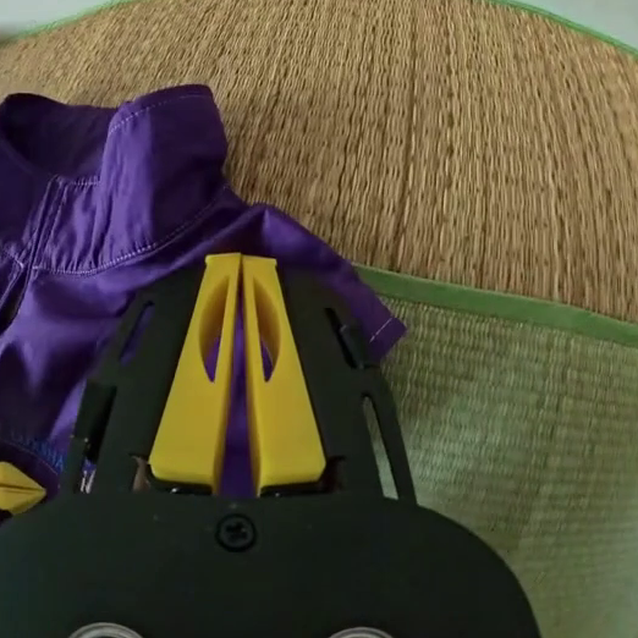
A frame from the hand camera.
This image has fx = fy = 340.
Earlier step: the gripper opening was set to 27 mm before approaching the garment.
<question>Depth to point 126,42, please.</question>
<answer>22.5 cm</answer>
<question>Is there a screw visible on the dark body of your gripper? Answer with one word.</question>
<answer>Yes</answer>
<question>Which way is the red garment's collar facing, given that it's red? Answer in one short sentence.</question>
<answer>The garment is purple, not red, and its collar is toward the top of the view.</answer>
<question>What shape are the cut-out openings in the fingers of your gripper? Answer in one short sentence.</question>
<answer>The openings are elongated and curved, like a teardrop or half leaf.</answer>
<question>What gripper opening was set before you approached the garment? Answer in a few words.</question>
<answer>27 mm</answer>
